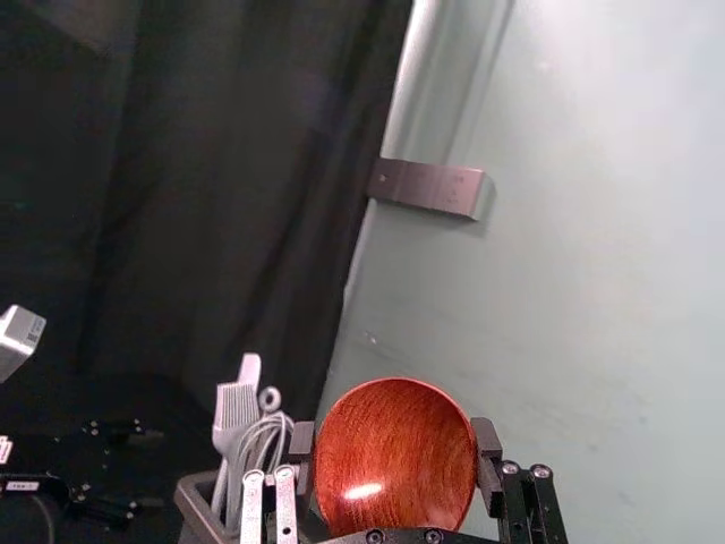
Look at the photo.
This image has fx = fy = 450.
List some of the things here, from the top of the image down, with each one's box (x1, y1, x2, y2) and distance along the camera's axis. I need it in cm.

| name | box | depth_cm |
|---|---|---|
| black curtain | [0, 0, 411, 418] | 84.5 |
| metal block | [367, 159, 493, 220] | 83.4 |
| gray utensil holder | [174, 470, 239, 544] | 32.9 |

